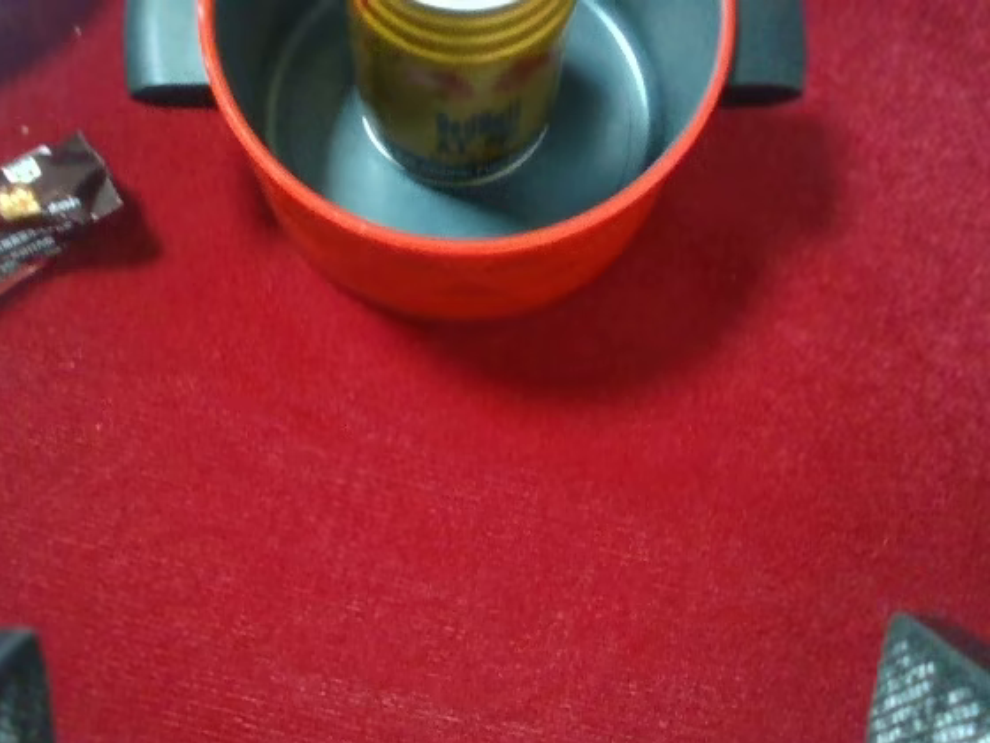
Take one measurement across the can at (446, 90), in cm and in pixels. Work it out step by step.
Actual span ≈ 6.0 cm
Endpoints: (359, 90), (557, 90)
Apparent span = 557 - 359 = 198 px
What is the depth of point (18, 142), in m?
0.36
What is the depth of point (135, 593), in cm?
32.8
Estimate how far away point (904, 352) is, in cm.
34.5
